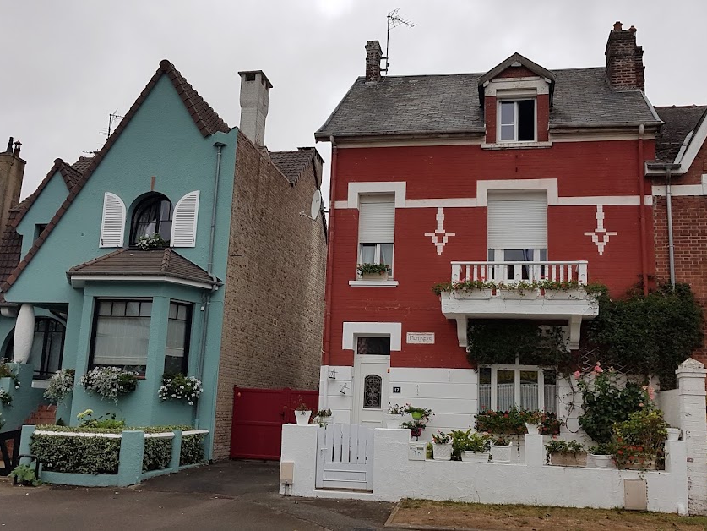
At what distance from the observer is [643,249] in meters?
15.6

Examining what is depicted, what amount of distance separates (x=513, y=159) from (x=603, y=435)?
21.0 feet

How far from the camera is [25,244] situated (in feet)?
69.5

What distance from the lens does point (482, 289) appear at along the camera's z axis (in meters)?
15.0

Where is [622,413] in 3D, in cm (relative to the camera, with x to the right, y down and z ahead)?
(533, 292, 1440)

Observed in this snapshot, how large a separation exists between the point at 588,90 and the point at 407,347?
7.76 metres

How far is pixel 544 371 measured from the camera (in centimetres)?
1568

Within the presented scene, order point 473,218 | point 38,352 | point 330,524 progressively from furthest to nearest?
point 38,352, point 473,218, point 330,524

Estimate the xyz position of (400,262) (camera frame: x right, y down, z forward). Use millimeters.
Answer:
(1089, -68, 16691)

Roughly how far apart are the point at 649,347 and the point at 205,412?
33.3ft

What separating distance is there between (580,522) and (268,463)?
8929 mm

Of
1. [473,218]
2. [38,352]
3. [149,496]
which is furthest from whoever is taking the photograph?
[38,352]

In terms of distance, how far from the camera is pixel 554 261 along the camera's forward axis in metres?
15.5

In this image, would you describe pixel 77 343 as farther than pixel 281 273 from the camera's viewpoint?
No

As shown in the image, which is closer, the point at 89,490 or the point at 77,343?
the point at 89,490

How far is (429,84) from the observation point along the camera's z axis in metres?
19.4

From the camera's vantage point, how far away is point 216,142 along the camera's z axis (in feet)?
61.1

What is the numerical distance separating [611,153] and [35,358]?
1606 centimetres

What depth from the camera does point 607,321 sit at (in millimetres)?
15180

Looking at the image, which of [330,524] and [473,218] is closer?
[330,524]

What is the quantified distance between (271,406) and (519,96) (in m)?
9.71

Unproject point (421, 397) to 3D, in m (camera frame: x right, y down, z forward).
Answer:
(1.50, 2.89, 15.88)

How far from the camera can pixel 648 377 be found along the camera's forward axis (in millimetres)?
15010
